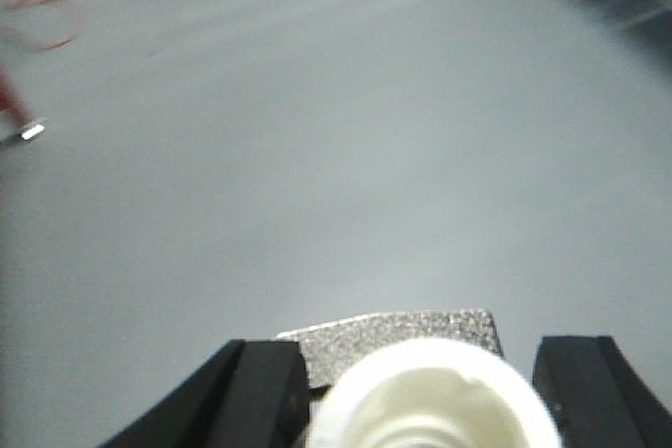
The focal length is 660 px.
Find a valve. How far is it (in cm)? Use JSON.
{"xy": [438, 435], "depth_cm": 11.4}
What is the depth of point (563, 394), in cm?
10.1
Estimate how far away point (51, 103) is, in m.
1.919
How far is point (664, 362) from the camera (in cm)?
116.1
